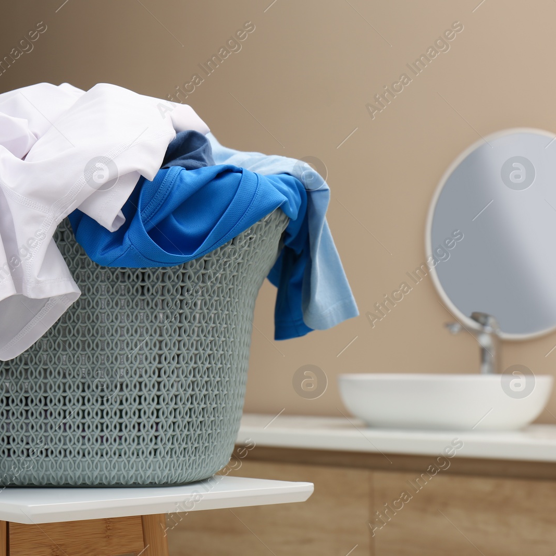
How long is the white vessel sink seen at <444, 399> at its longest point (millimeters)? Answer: 434 mm.
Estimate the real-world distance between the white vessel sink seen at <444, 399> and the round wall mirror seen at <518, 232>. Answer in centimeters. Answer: 59 cm.
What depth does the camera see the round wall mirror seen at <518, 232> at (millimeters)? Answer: 2522 mm.
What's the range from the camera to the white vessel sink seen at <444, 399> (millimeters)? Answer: 2150 mm.
